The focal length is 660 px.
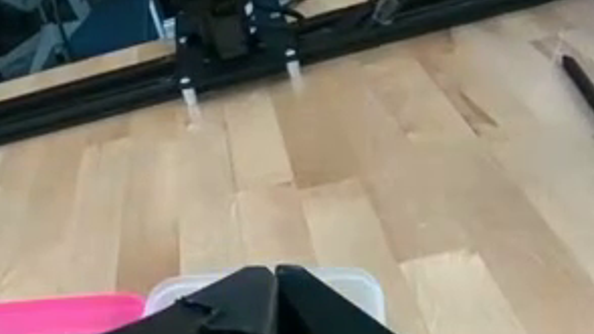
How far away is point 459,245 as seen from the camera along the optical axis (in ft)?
1.405

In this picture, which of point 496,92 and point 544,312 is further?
point 496,92

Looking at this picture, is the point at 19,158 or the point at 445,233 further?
the point at 19,158

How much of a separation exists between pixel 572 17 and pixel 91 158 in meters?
0.467

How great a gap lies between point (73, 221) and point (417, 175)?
0.276 metres

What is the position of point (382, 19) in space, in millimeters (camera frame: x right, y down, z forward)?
(81, -146, 675)

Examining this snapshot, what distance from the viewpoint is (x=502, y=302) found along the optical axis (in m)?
0.386

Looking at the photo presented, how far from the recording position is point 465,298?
1.288 feet

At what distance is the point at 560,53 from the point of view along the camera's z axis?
1.982 feet

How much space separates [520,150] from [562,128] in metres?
0.040

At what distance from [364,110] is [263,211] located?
149mm

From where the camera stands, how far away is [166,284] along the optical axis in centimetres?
38.3

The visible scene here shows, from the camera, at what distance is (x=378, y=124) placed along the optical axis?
22.13 inches

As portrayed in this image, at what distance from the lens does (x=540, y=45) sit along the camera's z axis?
2.038 ft

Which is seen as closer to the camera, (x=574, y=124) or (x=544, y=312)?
(x=544, y=312)

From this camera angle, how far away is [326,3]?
2.514 ft

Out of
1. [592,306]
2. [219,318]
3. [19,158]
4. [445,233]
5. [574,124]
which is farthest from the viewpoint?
[19,158]

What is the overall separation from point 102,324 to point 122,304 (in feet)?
0.067

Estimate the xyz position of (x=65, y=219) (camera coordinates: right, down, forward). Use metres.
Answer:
(-0.196, 0.044, 0.528)

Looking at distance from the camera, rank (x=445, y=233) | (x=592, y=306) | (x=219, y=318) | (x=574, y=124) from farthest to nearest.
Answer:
(x=574, y=124), (x=445, y=233), (x=592, y=306), (x=219, y=318)

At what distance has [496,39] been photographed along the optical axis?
2.125 ft

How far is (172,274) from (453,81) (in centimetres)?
30.3

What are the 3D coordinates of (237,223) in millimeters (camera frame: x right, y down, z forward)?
(-46, 42, 485)
